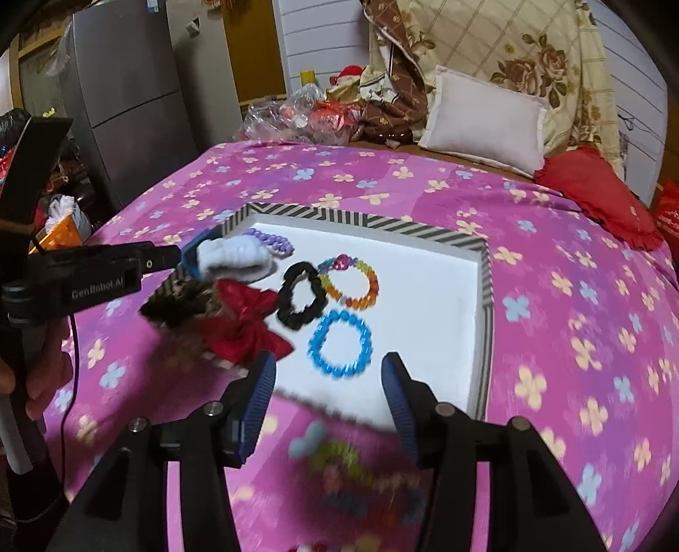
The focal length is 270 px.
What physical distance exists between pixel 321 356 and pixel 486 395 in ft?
0.445

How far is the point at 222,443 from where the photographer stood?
0.204 ft

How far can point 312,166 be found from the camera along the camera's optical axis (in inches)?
22.11

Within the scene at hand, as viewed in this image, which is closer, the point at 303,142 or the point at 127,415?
the point at 127,415

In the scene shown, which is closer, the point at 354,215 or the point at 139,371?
the point at 139,371

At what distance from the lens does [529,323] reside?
8.86 inches

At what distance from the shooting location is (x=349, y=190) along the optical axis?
1.497ft

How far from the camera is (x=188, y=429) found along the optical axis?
6.1cm

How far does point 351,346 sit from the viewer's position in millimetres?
226

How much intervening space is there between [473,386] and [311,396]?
13.1 cm

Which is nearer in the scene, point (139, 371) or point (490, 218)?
point (139, 371)

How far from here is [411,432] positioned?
72 mm

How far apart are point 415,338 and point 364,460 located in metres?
0.114

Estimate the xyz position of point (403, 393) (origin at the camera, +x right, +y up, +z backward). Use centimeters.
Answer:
(2.4, -4.2, -8.7)

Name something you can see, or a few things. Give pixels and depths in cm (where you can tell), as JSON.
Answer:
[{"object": "grey fridge", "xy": [129, 78]}, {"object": "blue bracelet", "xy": [340, 342]}, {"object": "black scrunchie", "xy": [301, 296], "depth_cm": 27.3}, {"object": "multicoloured bracelet", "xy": [350, 281]}, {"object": "red bow", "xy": [246, 322], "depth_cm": 22.6}]

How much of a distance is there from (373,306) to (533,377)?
174mm

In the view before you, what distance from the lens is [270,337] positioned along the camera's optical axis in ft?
0.731

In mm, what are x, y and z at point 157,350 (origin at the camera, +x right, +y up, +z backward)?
(-197, -79, -231)
